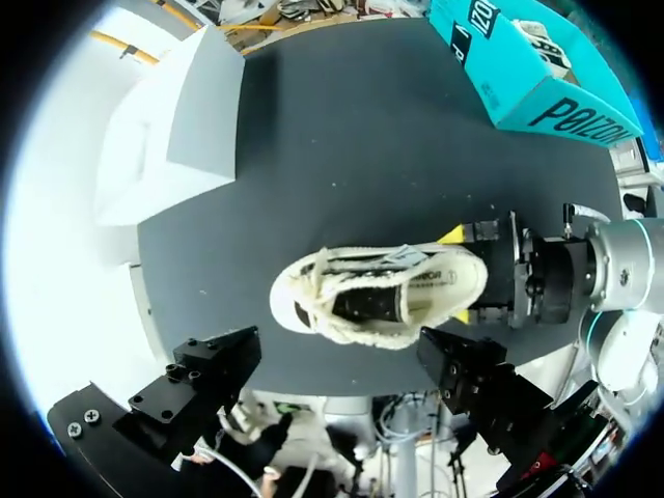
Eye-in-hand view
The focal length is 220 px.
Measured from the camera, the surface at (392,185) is 26.4 cm away.
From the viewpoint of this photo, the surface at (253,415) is 123.7 cm away.
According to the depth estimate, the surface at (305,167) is 28.4 cm from the camera.
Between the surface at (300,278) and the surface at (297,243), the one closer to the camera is the surface at (300,278).
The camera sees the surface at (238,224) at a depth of 31.2 cm.
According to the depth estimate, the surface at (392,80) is 24.4 cm from the camera.
